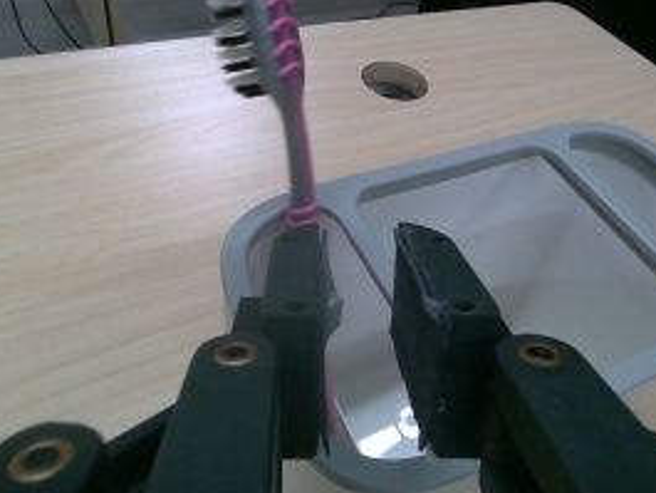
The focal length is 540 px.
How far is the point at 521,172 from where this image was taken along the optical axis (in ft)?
0.577

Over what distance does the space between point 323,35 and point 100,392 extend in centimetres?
31.1

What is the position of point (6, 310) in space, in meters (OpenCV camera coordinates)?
(-0.138, 0.028, 0.224)

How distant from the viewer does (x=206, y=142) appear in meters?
0.312

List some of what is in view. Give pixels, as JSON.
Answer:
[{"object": "pink-and-grey toothbrush", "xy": [283, 97]}]

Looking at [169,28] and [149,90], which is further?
[169,28]

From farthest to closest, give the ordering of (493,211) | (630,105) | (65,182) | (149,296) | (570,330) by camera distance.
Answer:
(630,105)
(65,182)
(149,296)
(570,330)
(493,211)

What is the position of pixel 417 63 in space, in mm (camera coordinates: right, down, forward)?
(67, -139, 407)

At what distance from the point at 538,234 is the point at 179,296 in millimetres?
154

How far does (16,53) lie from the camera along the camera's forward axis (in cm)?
131.1

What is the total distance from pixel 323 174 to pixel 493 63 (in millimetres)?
203

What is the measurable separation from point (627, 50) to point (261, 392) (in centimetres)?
52.8

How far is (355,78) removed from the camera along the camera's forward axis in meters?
0.380

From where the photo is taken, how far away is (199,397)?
2.40 inches

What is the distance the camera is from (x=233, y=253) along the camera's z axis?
0.119 metres

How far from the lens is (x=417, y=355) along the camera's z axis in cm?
8.5

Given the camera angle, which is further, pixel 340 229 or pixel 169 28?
pixel 169 28

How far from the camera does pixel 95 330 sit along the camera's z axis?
0.226 m
